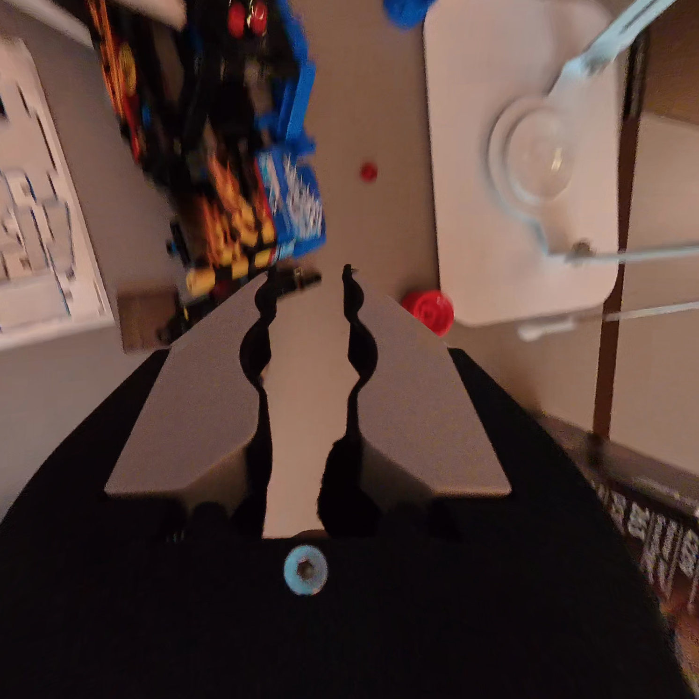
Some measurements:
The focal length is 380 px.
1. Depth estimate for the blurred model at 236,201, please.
Somewhere near 143 mm.
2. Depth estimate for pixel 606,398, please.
Somewhere near 354 mm.
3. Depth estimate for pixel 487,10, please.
Somewhere near 246 mm.
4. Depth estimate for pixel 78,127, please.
Somewhere near 172 mm.
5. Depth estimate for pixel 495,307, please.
Somewhere near 290 mm.
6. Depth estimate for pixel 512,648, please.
Somewhere near 49 mm.
